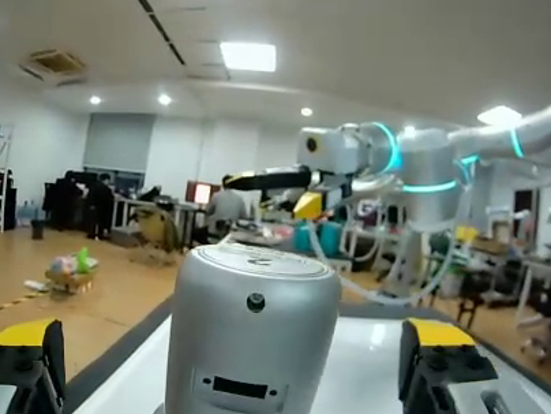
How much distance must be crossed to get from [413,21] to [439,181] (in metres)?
2.32

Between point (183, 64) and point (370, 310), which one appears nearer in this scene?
point (370, 310)

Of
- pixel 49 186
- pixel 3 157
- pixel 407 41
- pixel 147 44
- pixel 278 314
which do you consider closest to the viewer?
pixel 278 314

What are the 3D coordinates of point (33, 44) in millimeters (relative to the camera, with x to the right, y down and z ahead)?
(-2844, -1995, 2141)

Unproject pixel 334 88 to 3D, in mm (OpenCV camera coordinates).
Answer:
(832, -1574, 3603)

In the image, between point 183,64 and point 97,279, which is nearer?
point 97,279

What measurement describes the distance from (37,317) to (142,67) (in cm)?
325.1

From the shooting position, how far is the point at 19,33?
1.83 metres

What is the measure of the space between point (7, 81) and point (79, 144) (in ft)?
7.40

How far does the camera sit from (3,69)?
2.50 m

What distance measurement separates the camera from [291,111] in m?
4.48

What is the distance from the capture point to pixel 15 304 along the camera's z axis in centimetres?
139.2

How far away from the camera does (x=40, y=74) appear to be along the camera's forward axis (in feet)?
9.83

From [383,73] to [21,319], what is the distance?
162.62 inches

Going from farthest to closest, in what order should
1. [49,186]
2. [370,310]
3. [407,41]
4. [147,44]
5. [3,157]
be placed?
[49,186] > [3,157] > [147,44] > [407,41] > [370,310]

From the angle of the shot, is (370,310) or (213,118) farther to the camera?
(213,118)

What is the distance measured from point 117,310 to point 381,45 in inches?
132.53

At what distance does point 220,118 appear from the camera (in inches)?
193.86

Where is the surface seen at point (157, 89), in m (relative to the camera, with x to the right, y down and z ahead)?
(-1.743, -1.787, 3.853)

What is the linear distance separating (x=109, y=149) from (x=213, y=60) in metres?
3.01

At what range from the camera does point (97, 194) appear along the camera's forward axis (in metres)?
4.45

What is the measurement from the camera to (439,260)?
2.14 m

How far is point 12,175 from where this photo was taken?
3292mm
